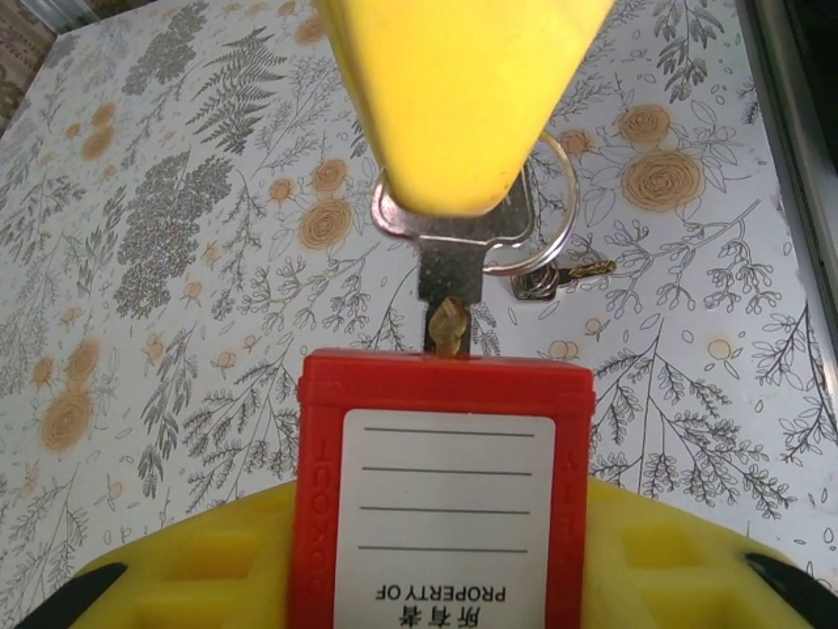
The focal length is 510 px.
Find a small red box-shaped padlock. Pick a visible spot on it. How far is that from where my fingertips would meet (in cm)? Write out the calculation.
Where the fingertips would meet: pixel (433, 502), depth: about 9.4 cm
Small red box-shaped padlock: pixel (443, 475), depth: about 6.4 cm
Ahead = object depth - fingertip depth = 6.4 - 9.4 = -3.0 cm
Right of the fingertips: about 0.1 cm
Down from the fingertips: about -1.4 cm
Straight-line distance = sqrt(ahead^2 + right^2 + down^2) = sqrt((-3.0)^2 + 0.1^2 + (-1.4)^2) = 3.3 cm
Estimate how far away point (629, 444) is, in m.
0.220
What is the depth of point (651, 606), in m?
0.056
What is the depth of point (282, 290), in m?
0.325
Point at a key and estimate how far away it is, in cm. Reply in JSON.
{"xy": [452, 245], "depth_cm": 7.3}
